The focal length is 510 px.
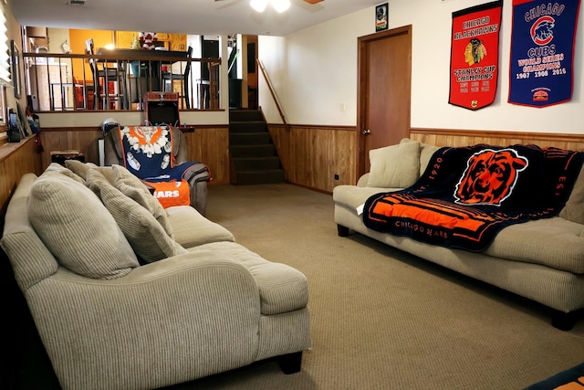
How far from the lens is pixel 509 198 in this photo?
3674 millimetres

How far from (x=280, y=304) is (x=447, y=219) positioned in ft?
5.70

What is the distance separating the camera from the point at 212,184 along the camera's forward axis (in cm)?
819

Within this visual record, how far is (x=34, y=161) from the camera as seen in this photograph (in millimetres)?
5395

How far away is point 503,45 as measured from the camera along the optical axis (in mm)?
4418

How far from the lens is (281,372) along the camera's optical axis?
2.32 metres

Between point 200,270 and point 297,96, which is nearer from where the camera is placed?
point 200,270

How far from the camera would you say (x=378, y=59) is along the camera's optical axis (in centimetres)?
611

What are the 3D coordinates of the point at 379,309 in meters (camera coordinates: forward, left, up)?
(3.05, -0.52, -0.68)

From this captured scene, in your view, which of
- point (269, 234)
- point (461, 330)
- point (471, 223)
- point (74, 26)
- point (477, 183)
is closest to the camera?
point (461, 330)

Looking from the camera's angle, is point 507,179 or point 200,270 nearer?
point 200,270

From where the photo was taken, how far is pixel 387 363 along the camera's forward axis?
7.83ft

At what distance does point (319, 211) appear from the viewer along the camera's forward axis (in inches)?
238

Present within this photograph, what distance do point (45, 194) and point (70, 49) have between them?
36.4 feet

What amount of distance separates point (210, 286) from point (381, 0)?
475cm

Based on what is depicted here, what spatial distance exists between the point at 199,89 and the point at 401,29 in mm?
4154

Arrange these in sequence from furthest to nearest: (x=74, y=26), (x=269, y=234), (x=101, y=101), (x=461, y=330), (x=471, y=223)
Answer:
(x=101, y=101), (x=74, y=26), (x=269, y=234), (x=471, y=223), (x=461, y=330)

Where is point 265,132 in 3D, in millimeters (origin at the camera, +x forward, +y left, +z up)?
(9102, 463, 1104)

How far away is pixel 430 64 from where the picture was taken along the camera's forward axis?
5.24 meters

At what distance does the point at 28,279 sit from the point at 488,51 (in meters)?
4.14

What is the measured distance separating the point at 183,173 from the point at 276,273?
326 cm

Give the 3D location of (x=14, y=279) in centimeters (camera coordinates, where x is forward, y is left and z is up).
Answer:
(213, 116, -35)

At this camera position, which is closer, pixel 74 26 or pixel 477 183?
pixel 477 183
